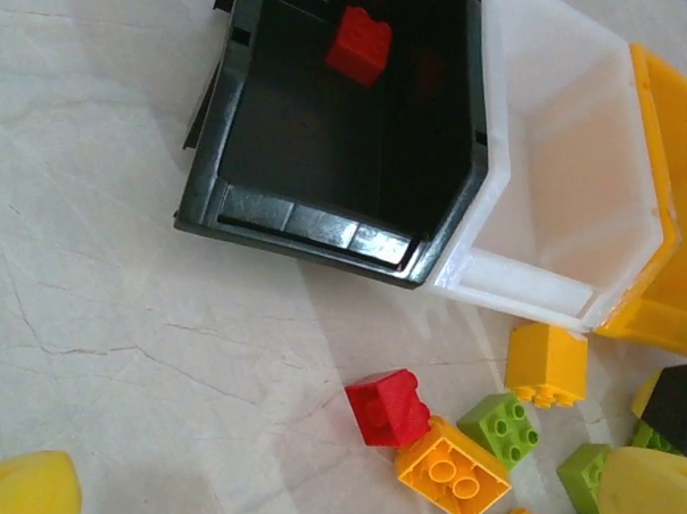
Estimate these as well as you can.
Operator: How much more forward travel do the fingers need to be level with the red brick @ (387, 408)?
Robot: Around 12 centimetres.
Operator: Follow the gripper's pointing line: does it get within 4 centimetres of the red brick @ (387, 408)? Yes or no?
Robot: No.
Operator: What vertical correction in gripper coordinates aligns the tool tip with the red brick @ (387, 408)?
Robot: Down: 8 centimetres.
